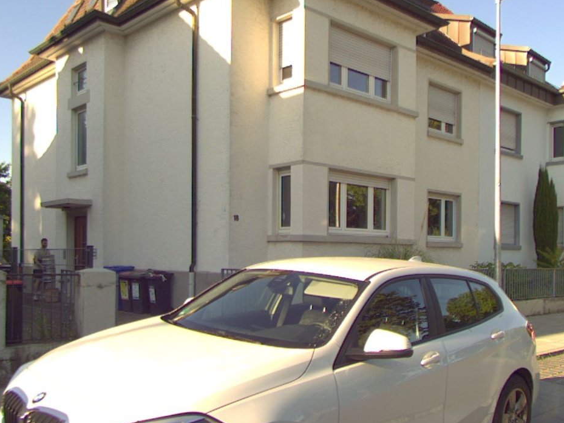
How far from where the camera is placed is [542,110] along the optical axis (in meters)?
23.1

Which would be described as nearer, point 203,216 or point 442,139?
point 203,216

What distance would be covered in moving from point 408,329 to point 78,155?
13.9 meters

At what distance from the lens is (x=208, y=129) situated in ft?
42.3

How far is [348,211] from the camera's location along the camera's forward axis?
1369cm

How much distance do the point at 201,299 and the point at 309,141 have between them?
8469 millimetres

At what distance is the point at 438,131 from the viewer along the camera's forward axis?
17863 millimetres

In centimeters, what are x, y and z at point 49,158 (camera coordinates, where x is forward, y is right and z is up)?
(1860, -731, 160)

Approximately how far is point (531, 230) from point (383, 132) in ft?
34.2

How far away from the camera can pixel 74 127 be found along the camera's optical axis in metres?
16.3

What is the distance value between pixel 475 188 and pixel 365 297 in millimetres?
16896

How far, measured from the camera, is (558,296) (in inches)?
634

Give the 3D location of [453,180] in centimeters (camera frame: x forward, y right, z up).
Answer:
(1845, 504, 86)

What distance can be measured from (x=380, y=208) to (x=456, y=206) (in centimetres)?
436

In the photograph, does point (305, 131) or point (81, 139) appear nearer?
point (305, 131)

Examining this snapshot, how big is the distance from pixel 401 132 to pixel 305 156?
3457mm

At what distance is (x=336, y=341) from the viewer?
18.1 ft

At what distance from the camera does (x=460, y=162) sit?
18.8 m

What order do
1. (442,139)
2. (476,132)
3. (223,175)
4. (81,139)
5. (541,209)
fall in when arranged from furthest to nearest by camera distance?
(541,209), (476,132), (442,139), (81,139), (223,175)

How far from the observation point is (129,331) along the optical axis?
376cm

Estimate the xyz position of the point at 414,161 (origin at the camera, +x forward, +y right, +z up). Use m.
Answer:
(15.30, 3.25, 1.18)

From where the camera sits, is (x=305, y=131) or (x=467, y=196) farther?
(x=467, y=196)

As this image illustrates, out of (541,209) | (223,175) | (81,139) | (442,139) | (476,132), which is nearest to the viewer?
(223,175)
